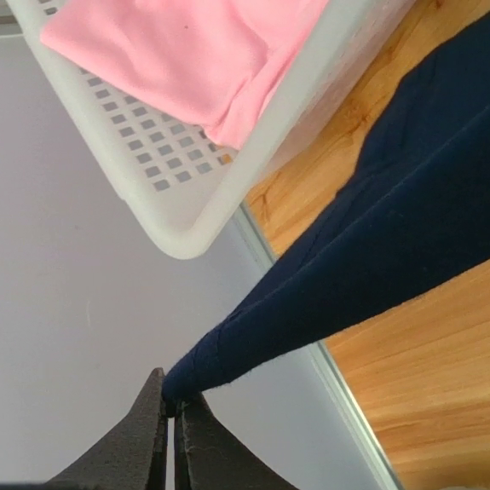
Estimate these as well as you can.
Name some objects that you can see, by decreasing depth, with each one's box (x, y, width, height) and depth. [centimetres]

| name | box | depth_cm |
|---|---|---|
| pink cloth | [41, 0, 286, 149] | 31.2 |
| white plastic basket | [7, 0, 405, 259] | 30.9 |

